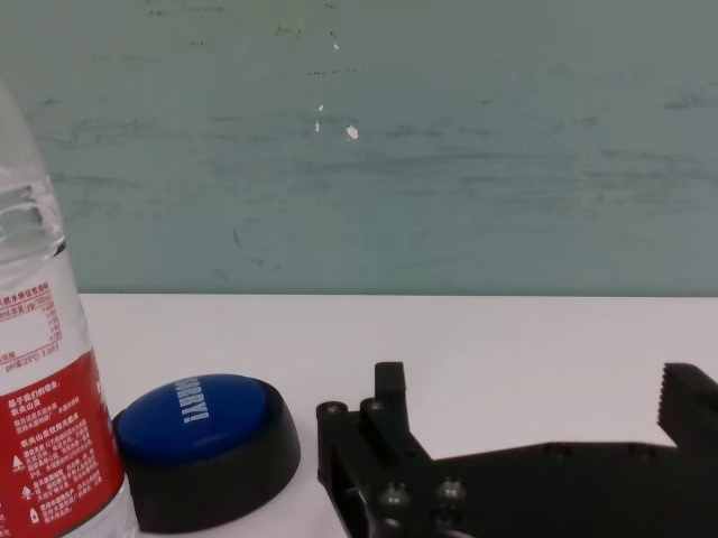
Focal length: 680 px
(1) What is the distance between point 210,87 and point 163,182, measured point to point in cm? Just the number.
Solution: 8.8
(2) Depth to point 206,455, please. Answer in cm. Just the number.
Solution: 27.3
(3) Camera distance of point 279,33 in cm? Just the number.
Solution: 47.1
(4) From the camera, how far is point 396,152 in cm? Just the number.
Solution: 47.9
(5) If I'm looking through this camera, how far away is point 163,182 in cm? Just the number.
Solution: 53.8
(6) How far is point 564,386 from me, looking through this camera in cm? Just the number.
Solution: 36.3
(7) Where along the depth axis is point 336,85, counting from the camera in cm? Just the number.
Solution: 47.3
